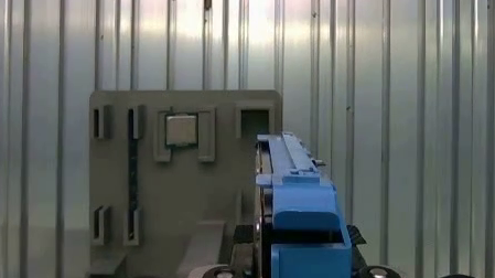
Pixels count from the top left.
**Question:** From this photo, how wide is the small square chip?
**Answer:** 3.2 centimeters.

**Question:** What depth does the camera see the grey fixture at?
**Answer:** 47.3 centimeters.

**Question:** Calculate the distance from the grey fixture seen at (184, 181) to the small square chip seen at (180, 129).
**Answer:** 5.8 centimeters.

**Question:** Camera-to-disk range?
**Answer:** 15.2 centimeters.

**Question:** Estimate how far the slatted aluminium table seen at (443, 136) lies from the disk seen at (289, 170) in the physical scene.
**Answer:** 38.7 centimeters.

